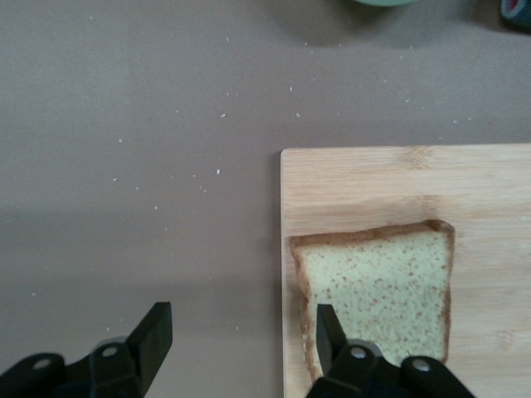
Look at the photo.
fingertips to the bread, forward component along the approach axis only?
62 millimetres.

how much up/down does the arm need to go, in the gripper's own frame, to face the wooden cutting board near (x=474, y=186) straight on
61 millimetres up.

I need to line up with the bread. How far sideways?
93 millimetres to the right.

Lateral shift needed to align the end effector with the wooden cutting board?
164 millimetres to the right.

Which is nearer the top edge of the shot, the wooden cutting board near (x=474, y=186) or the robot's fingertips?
The wooden cutting board near (x=474, y=186).

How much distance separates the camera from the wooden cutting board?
235 millimetres.

